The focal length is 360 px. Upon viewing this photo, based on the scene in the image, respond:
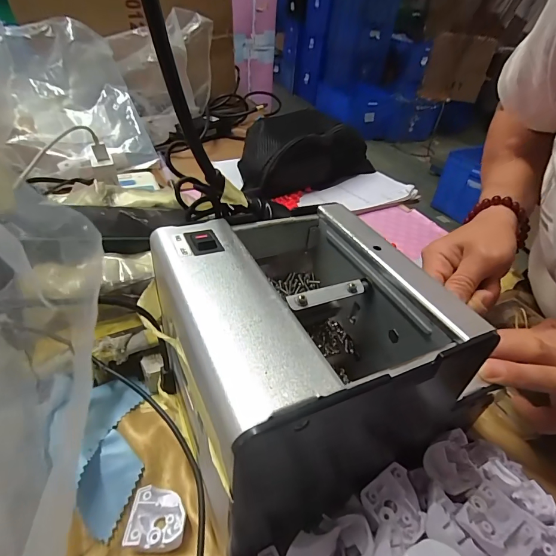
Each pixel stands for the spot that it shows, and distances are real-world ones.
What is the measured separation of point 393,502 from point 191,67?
30.30 inches

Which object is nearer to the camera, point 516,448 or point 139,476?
point 139,476

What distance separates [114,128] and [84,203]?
0.931 ft

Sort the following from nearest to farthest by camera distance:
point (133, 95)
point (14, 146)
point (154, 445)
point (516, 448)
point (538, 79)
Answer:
point (154, 445), point (516, 448), point (538, 79), point (14, 146), point (133, 95)

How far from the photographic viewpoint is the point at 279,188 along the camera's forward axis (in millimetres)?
540

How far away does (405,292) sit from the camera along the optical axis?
0.172m

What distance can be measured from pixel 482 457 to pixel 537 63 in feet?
1.141

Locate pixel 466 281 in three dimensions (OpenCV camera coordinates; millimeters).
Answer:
(146, 3, 273)

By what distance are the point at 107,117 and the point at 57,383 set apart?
0.467 metres

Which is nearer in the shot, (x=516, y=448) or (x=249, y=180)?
(x=516, y=448)

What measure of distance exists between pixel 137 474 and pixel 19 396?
89mm

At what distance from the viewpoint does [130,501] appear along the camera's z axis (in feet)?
0.689

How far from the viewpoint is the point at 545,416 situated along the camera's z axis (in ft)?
0.779

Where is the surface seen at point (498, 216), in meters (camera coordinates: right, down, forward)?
(0.190, -0.053, 0.304)

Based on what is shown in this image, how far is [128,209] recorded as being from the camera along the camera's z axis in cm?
34.2

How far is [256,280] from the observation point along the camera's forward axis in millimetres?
160

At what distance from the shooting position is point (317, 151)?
0.563m

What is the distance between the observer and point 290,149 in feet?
1.704

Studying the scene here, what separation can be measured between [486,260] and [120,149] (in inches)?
19.73

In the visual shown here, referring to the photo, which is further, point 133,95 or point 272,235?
point 133,95

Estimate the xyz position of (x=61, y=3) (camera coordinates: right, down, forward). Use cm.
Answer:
(-46.8, -59.4, 78.9)

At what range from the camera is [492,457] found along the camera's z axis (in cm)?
24.7

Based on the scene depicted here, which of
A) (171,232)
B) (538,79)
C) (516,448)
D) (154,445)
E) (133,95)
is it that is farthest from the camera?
(133,95)
